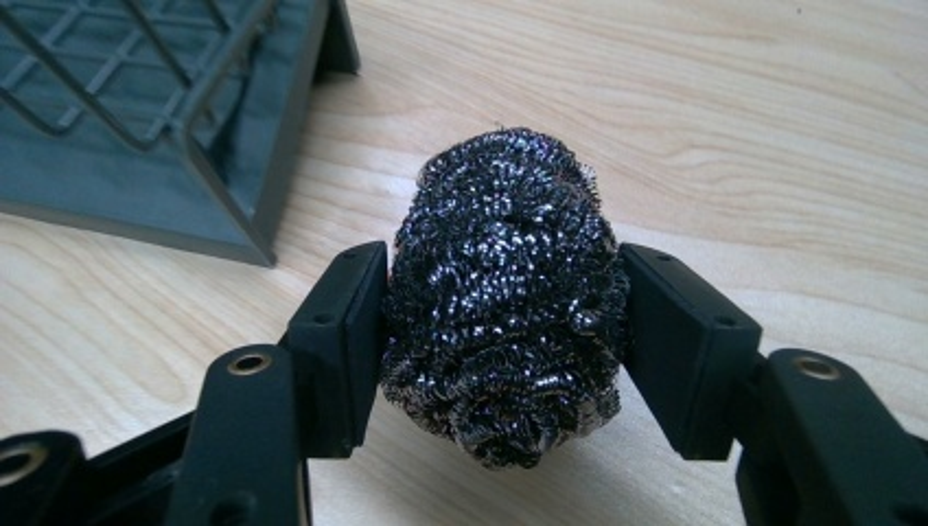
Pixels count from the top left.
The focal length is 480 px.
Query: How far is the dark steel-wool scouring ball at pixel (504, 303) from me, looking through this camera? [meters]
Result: Roughly 0.075 m from the viewpoint.
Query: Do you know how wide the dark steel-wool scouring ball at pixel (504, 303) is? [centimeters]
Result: Maybe 4.2 cm.
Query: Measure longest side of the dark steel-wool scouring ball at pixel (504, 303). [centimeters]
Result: Approximately 6.1 cm.
